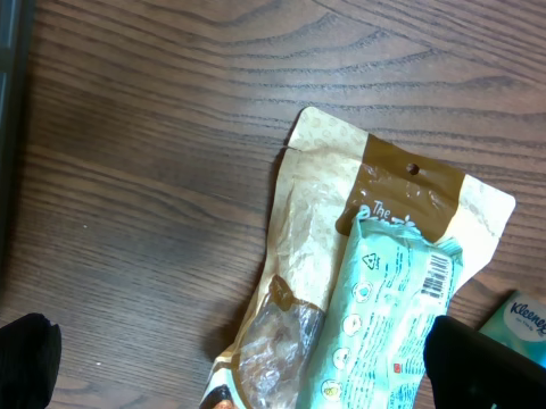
**Along the approach axis only, how far from the fingertips to the brown snack bag at pixel (348, 174)?
A) 130 mm
B) 79 mm
C) 48 mm
D) 29 mm**
A)

**How far away along the pointing direction is the teal tissue packet at pixel (526, 325) from the gripper fingertips?
A) 357 mm
B) 193 mm
C) 105 mm
D) 57 mm**
C)

**How far should you strafe to line up with the barcode at pixel (439, 265)?
A) right 123 mm
B) left 123 mm**
A)

**Determine the left-right offset of the teal tissue packet at pixel (526, 325) from the fingertips.
A) right 188 mm
B) left 188 mm**
A)

**What is the projected distance from the fingertips to the barcode at pixel (439, 265) along the approach direction?
A) 106 mm
B) 275 mm
C) 66 mm
D) 171 mm**
A)

